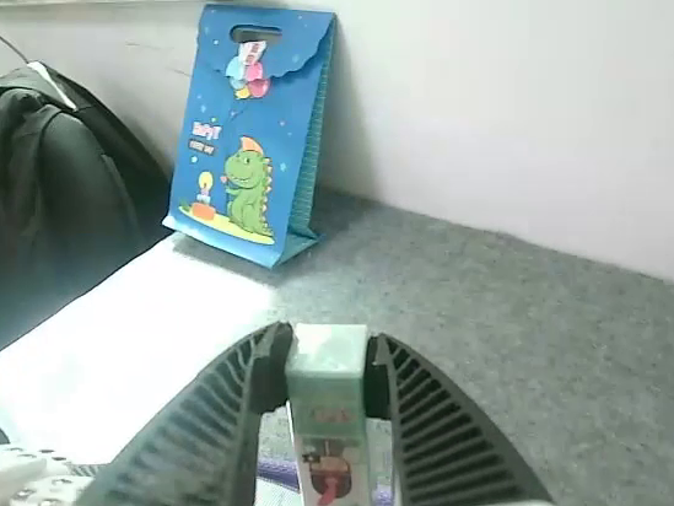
Distance between pixel 418,388 and the blue gift bag at 251,145 please
(Unit: inches)
The straight-line distance between pixel 418,388 and the blue gift bag at 251,145 is 20.1 in.
Need to know if the black bag at 44,194 is further from the camera than pixel 300,28. Return a boolean.
true
Let me know the depth of the blue gift bag at 251,145. (Unit: inches)
The blue gift bag at 251,145 lies at roughly 23.1 in from the camera.
